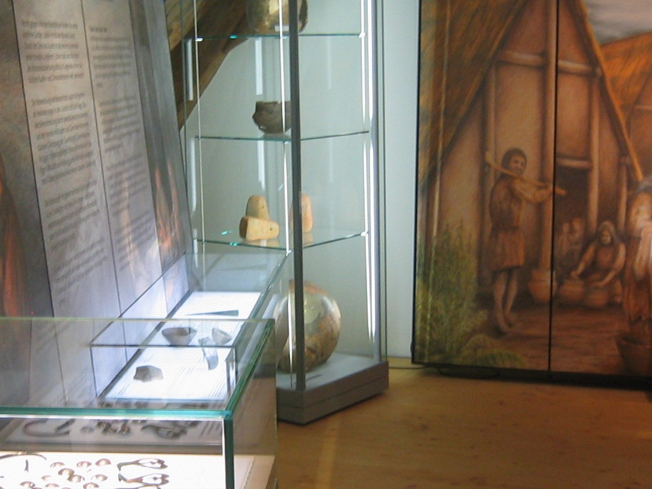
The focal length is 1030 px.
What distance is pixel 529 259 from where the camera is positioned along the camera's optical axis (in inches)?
184

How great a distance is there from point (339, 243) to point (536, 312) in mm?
1010

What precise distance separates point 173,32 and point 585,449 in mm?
2247

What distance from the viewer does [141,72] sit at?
350 cm

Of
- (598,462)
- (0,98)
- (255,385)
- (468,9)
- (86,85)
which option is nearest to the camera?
(255,385)

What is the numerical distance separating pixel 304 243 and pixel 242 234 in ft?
0.89

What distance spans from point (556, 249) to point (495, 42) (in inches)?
37.5

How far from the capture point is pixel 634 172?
448 centimetres

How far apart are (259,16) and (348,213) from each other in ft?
3.03

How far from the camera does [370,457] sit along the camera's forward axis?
3892 mm

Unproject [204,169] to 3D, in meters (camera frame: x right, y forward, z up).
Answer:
(-0.48, 4.03, 0.30)

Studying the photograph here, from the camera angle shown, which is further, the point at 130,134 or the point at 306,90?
the point at 306,90

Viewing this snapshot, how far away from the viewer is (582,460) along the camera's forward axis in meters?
3.87

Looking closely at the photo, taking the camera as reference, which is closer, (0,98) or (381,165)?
(0,98)

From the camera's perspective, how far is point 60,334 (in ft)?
6.17

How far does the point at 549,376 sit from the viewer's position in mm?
4820

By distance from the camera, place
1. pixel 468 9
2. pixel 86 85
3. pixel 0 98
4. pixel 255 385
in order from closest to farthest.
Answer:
pixel 255 385 < pixel 0 98 < pixel 86 85 < pixel 468 9

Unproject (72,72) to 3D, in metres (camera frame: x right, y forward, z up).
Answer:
(-0.71, 2.87, 0.49)

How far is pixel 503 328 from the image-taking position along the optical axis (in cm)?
479

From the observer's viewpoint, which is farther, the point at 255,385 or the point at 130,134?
the point at 130,134

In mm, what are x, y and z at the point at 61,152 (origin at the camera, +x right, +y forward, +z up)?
(-713, 2755, 248)

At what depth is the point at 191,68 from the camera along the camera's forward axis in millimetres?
4005
